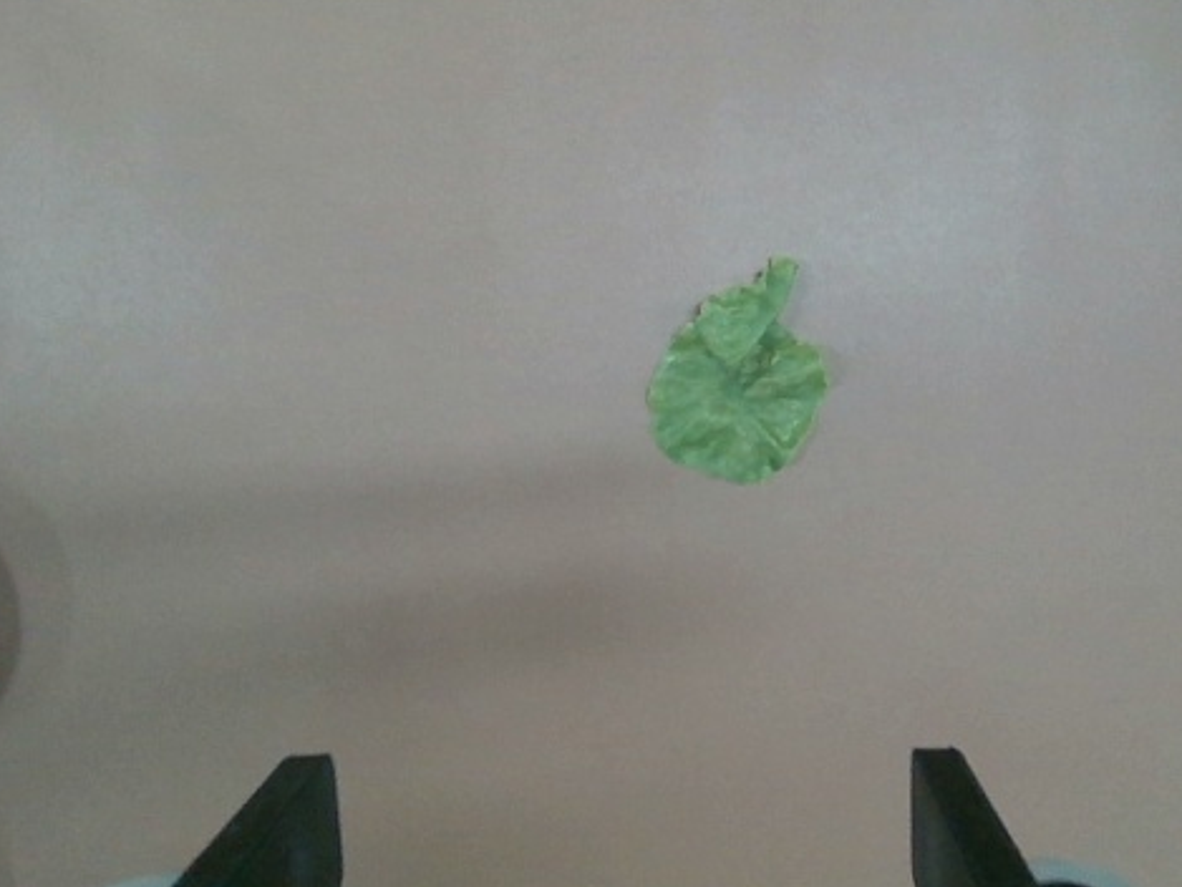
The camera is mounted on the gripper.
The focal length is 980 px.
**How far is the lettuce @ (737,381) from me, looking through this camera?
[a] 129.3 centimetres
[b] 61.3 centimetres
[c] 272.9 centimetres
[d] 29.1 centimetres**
[b]

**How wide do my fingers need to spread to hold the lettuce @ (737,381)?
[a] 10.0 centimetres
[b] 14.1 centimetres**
[a]

